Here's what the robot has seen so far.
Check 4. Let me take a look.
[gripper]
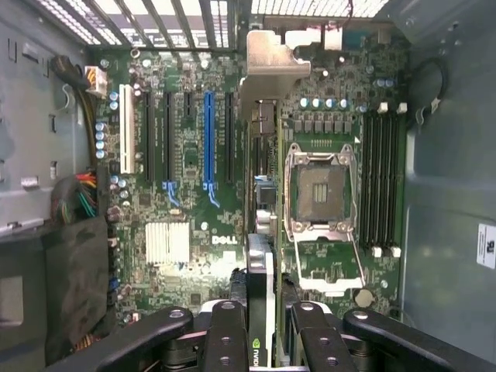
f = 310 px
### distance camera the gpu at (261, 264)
~13.4 centimetres

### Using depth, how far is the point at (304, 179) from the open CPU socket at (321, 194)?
~2.5 centimetres

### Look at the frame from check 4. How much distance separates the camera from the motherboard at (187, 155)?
~31.3 centimetres

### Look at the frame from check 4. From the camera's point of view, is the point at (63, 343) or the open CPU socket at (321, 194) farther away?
the open CPU socket at (321, 194)

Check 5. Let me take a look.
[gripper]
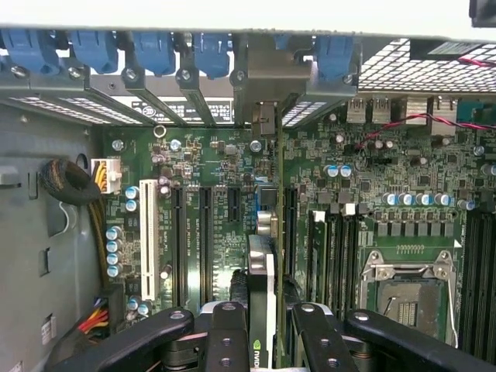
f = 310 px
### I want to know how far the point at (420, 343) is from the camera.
~8.2 centimetres

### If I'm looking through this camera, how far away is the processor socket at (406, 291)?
~23.5 centimetres

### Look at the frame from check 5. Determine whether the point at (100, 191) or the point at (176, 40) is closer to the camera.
the point at (176, 40)

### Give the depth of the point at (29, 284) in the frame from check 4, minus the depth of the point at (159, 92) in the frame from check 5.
6.6 centimetres

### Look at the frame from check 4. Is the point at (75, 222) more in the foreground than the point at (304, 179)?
yes

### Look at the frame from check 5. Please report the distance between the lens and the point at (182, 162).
~22.3 centimetres

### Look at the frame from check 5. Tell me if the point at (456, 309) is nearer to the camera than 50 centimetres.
yes

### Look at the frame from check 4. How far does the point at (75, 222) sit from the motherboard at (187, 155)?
~12.1 centimetres

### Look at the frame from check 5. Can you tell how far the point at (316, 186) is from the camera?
~22.8 centimetres

